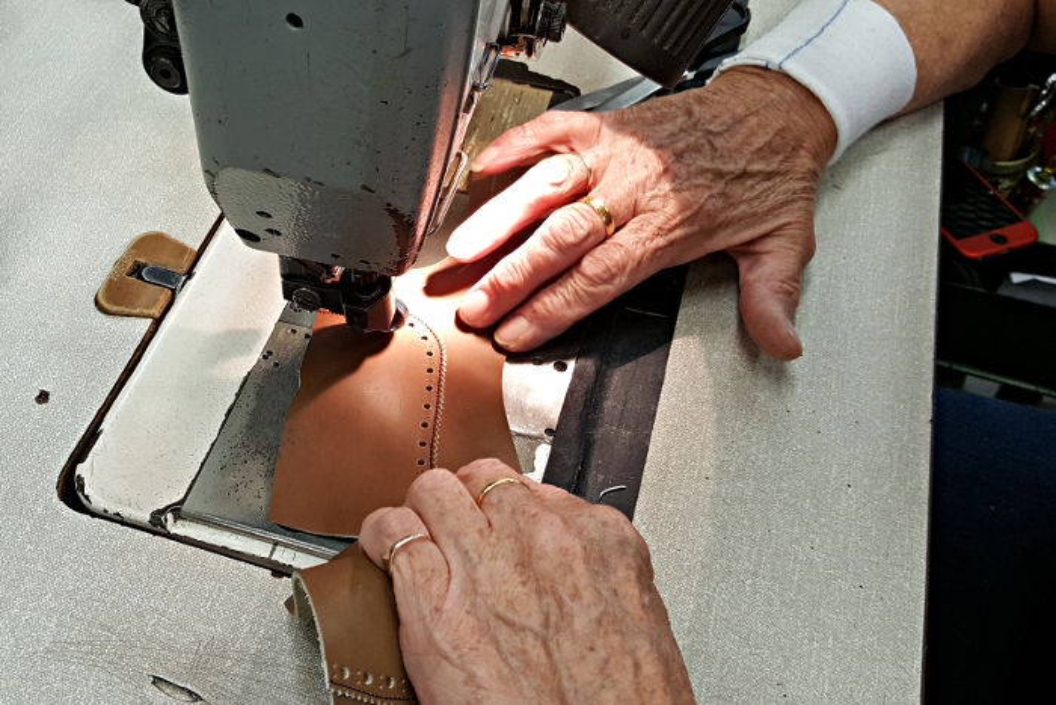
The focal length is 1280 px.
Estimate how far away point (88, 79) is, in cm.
60.4
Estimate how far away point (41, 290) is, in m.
0.53
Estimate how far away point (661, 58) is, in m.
0.51
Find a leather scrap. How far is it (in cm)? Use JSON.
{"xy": [389, 406], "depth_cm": 49.6}
